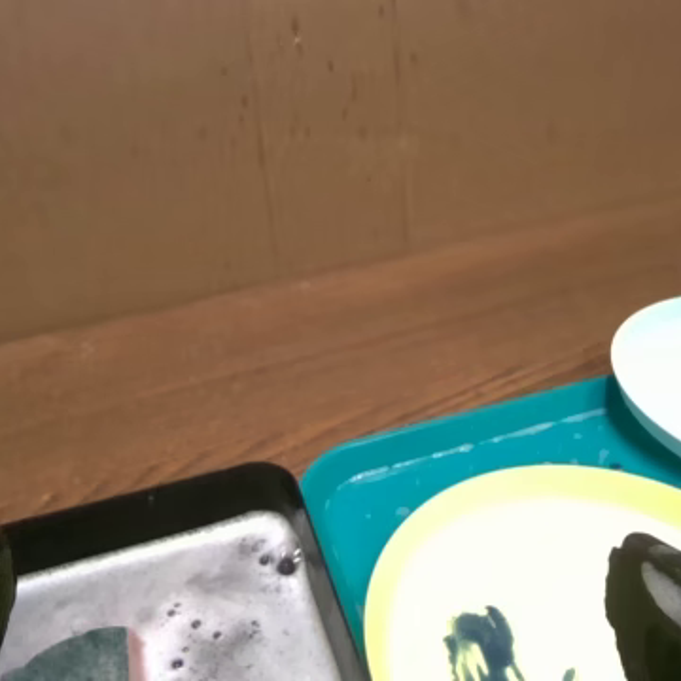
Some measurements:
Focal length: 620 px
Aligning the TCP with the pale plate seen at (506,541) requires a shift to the right.
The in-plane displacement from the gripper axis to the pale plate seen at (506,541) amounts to 9.5 cm to the right and 14.8 cm down.
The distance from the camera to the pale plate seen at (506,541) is 30.1 cm.
